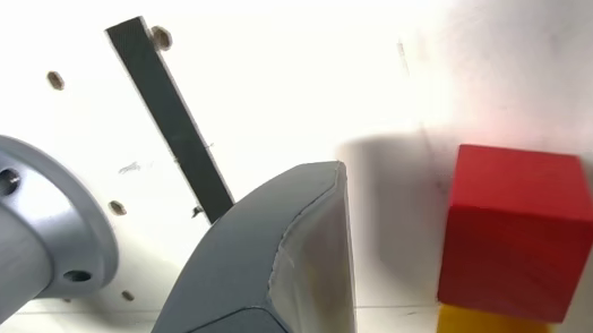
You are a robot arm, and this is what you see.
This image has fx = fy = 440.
the red cube near <521, 229> distance from lens	12.3 cm
true length of the red cube near <521, 229>	5.4 cm
point-to-point distance the red cube near <521, 229>–the yellow cube near <496, 331>	4.3 cm
object width the red cube near <521, 229>	3.9 cm
the yellow cube near <496, 331> range from camera	14.8 cm
